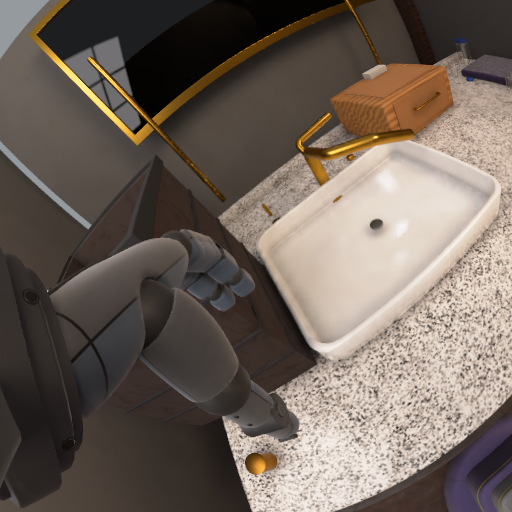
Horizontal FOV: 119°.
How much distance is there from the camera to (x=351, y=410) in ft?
1.42

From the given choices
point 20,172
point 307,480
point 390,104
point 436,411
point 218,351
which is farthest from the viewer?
point 20,172

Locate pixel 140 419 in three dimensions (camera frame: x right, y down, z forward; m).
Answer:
(-0.554, 0.785, 0.915)

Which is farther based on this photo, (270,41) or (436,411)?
(270,41)

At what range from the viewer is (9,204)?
2.903ft

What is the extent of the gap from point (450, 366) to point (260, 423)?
0.51 meters

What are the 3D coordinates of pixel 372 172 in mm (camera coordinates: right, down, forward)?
(422, -302, 792)

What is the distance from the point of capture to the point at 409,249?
556 mm

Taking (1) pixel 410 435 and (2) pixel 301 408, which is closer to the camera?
(1) pixel 410 435

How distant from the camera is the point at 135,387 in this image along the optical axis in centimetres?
39.4

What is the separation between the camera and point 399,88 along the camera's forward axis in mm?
687

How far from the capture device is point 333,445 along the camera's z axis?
15.87 inches

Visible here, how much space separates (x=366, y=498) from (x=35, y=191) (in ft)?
6.89

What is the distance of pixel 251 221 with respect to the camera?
1.07m

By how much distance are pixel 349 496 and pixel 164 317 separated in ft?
1.88

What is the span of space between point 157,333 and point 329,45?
5.822 ft

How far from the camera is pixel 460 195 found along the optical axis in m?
0.53

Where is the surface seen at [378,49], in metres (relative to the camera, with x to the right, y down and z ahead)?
(0.870, -1.466, 1.165)

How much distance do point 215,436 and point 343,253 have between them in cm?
133.4

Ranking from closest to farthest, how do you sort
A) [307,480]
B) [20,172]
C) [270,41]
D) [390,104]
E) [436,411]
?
[436,411] → [307,480] → [390,104] → [270,41] → [20,172]

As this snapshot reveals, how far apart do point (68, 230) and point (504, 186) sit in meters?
2.15

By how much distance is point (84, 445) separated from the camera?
1.917 feet

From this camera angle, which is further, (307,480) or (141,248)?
(307,480)
